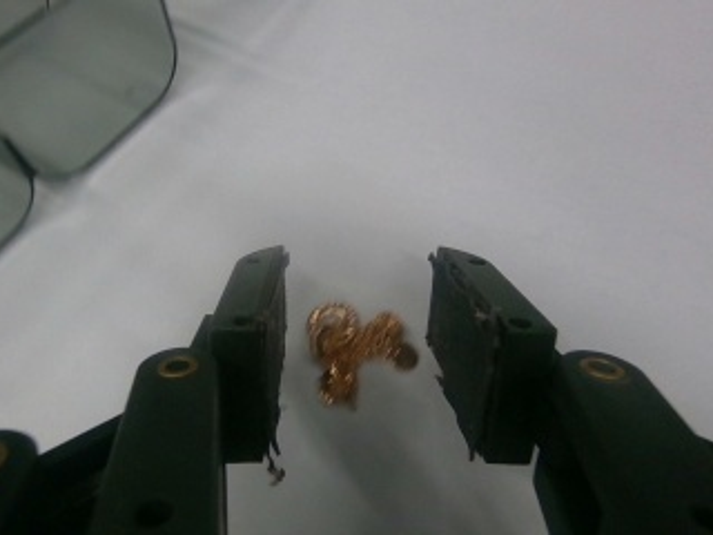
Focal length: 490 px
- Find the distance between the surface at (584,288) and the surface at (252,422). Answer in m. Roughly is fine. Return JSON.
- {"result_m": 0.10}
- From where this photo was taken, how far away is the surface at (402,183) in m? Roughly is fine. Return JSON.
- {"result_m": 0.14}
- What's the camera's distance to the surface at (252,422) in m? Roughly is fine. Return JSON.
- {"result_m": 0.07}
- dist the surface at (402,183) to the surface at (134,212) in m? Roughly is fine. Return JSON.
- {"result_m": 0.08}
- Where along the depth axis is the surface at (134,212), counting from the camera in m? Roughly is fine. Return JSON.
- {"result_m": 0.13}
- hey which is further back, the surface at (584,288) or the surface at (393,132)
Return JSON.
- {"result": "surface at (393,132)"}
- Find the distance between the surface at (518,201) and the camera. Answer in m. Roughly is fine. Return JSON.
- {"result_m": 0.14}
